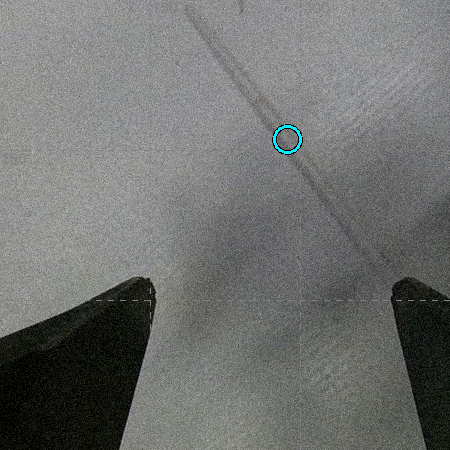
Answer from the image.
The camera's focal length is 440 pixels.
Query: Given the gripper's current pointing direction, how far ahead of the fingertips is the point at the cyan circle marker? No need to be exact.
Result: 0.07 m from the fingertips.
